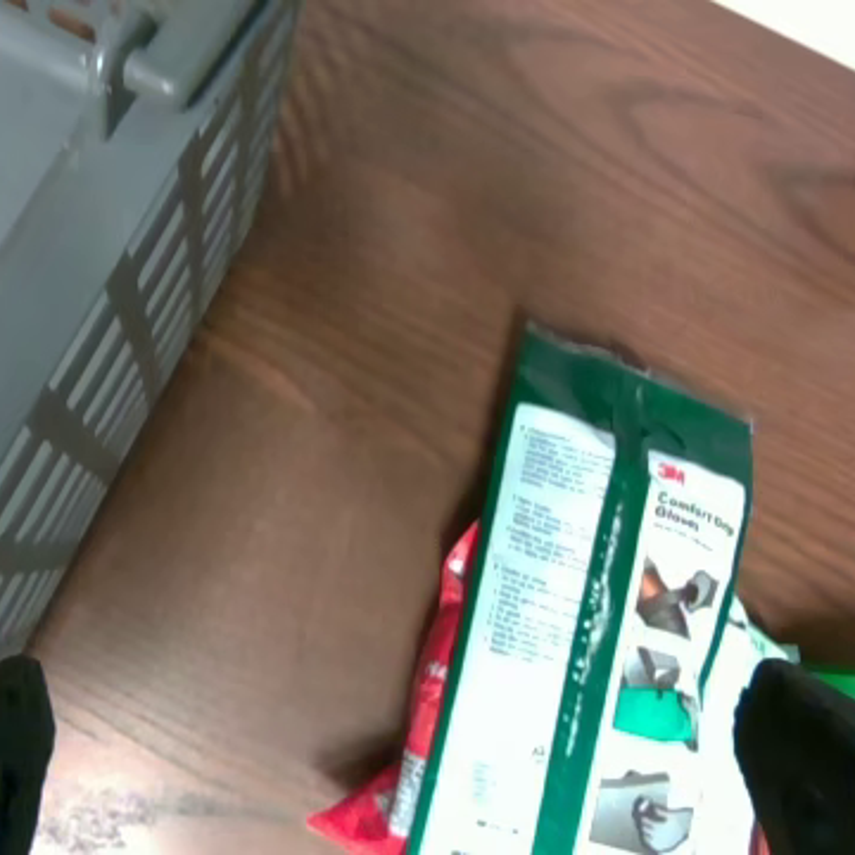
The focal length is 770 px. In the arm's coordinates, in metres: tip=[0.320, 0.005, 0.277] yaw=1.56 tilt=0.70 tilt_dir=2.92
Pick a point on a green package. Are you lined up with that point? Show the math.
Green package: pixel (564, 770)
Going straight down, the gripper lands at: (277, 631)
Error right in the picture ≈ 0.123 m
Error up in the picture ≈ -0.057 m
Picture right, in the arm's axes = (cos(yaw), sin(yaw)) = (cos(1.56), sin(1.56)) = (0.011, 1.000)
Picture up, in the arm's axes = (-sin(yaw), cos(yaw)) = (-1.000, 0.011)
Move = error right × picture right + error up × picture up = 0.123 × (0.011, 1.000) + (-0.057) × (-1.000, 0.011) = (0.058, 0.122) m
Target = tip + move = (0.320, 0.005) + (0.058, 0.122) = (0.378, 0.127) m
Distance to move = √(0.058² + 0.122²) = 0.135 m
Lined up (within 0.02 m)? 0.135 ≥ 0.02, so no
